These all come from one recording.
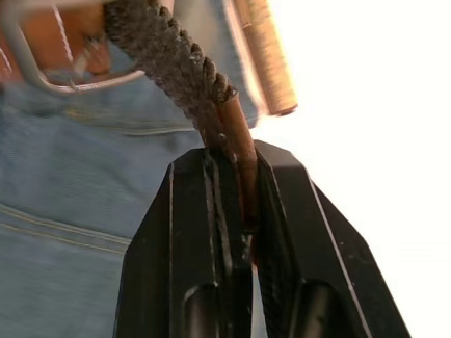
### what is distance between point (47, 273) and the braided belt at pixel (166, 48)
around 151 millimetres

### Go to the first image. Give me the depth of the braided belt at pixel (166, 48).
around 94 millimetres

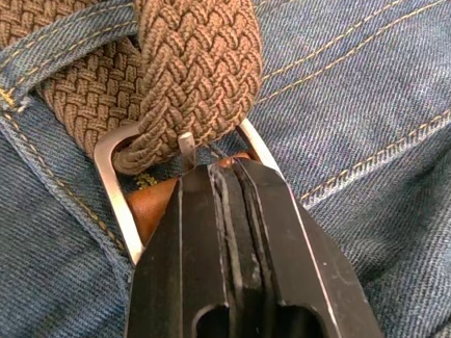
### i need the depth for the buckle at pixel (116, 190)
around 91 millimetres

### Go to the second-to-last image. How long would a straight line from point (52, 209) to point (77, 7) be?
around 130 millimetres

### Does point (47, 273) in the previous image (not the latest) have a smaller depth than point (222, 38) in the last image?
no

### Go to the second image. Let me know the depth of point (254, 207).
around 72 millimetres

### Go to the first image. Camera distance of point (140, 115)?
around 271 millimetres

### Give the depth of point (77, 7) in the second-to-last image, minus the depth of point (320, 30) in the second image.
-24 millimetres

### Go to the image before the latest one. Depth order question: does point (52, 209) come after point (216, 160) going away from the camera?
yes

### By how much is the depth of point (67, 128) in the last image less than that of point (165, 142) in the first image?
180 millimetres

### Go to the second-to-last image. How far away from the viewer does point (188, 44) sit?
around 91 millimetres

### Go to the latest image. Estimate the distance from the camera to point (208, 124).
around 90 millimetres

